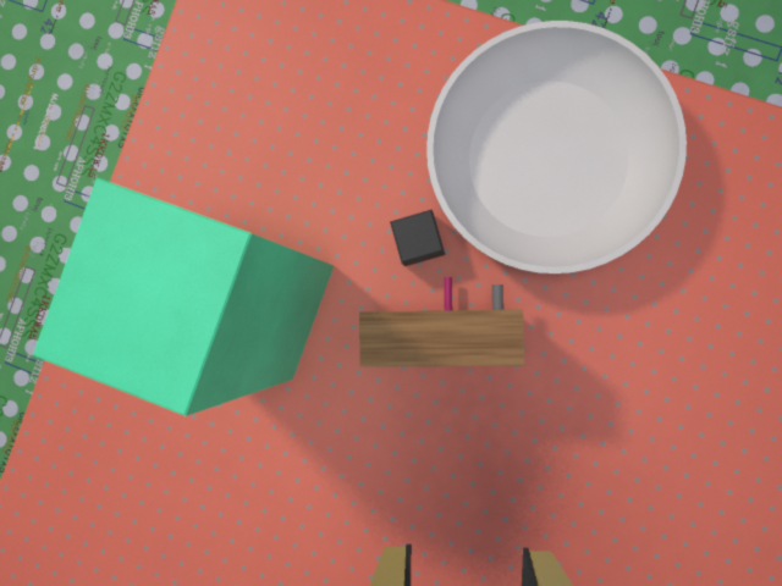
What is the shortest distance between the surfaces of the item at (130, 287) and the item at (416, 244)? 4 cm
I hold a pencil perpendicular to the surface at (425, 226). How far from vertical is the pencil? 0 deg
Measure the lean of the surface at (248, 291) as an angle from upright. 0 deg
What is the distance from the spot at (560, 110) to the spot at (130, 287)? 28 cm
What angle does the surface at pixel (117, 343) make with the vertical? 90 deg
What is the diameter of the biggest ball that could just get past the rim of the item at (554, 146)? 14 cm
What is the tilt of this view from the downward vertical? 7 deg
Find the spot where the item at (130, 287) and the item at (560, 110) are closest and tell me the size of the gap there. 8 cm
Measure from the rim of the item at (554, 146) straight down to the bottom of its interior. 3 cm
